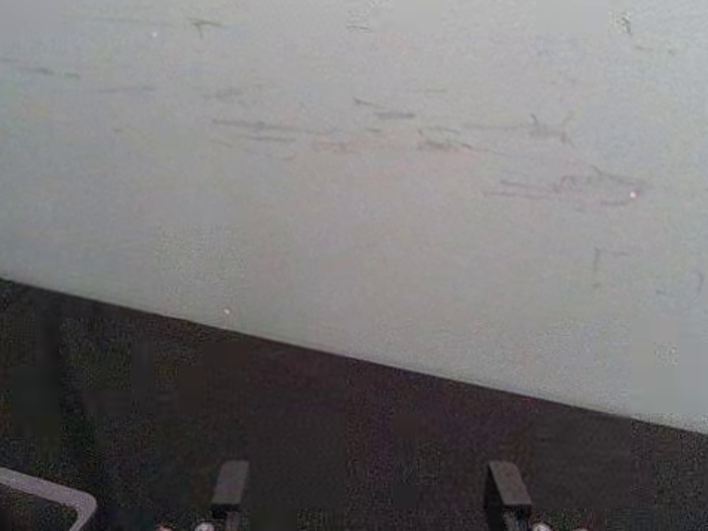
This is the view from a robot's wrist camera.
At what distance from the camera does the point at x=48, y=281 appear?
That's 19.4 in.
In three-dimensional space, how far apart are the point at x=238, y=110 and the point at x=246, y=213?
I get 2.8 in.
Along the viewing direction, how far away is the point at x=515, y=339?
Close to 16.3 in.
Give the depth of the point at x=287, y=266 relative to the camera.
Around 17.1 in.
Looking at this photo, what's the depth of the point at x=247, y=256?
About 17.2 in from the camera.
